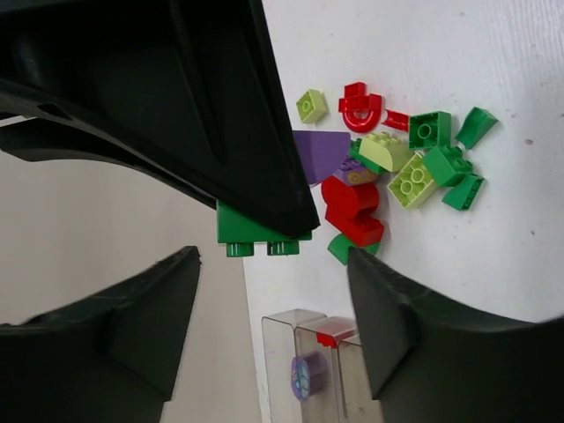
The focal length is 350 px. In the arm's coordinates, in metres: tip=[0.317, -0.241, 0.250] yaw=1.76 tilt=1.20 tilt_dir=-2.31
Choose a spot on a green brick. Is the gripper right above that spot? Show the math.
Green brick: pixel (461, 197)
Where the gripper would land: (518, 228)
Gap right in the image ≈ -0.038 m
Gap up in the image ≈ 0.026 m
Image right, in the arm's axes = (cos(yaw), sin(yaw)) = (cos(1.76), sin(1.76)) = (-0.188, 0.982)
Image up, in the arm's axes = (-sin(yaw), cos(yaw)) = (-0.982, -0.188)
Move = gap right × image right + gap up × image up = -0.038 × (-0.188, 0.982) + 0.026 × (-0.982, -0.188) = (-0.018, -0.042) m
New position = tip + move = (0.317, -0.241) + (-0.018, -0.042) = (0.299, -0.283) m
Distance to move = √((-0.018)² + (-0.042)²) = 0.046 m
Lined up (within 0.02 m)? 0.046 ≥ 0.02, so no
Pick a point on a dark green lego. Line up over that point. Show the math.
Dark green lego: pixel (445, 162)
Where the gripper would land: (518, 228)
Gap right in the image ≈ -0.042 m
Gap up in the image ≈ 0.055 m
Image right, in the arm's axes = (cos(yaw), sin(yaw)) = (cos(1.76), sin(1.76)) = (-0.188, 0.982)
Image up, in the arm's axes = (-sin(yaw), cos(yaw)) = (-0.982, -0.188)
Move = gap right × image right + gap up × image up = -0.042 × (-0.188, 0.982) + 0.055 × (-0.982, -0.188) = (-0.046, -0.052) m
New position = tip + move = (0.317, -0.241) + (-0.046, -0.052) = (0.271, -0.293) m
Distance to move = √((-0.046)² + (-0.052)²) = 0.069 m
Lined up before the move (within 0.02 m)? 0.069 ≥ 0.02, so no
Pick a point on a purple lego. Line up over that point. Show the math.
Purple lego: pixel (351, 172)
Where the gripper would land: (518, 228)
Gap right in the image ≈ -0.130 m
Gap up in the image ≈ 0.052 m
Image right, in the arm's axes = (cos(yaw), sin(yaw)) = (cos(1.76), sin(1.76)) = (-0.188, 0.982)
Image up, in the arm's axes = (-sin(yaw), cos(yaw)) = (-0.982, -0.188)
Move = gap right × image right + gap up × image up = -0.130 × (-0.188, 0.982) + 0.052 × (-0.982, -0.188) = (-0.027, -0.137) m
New position = tip + move = (0.317, -0.241) + (-0.027, -0.137) = (0.290, -0.378) m
Distance to move = √((-0.027)² + (-0.137)²) = 0.140 m
Lined up before the move (within 0.02 m)? 0.140 ≥ 0.02, so no
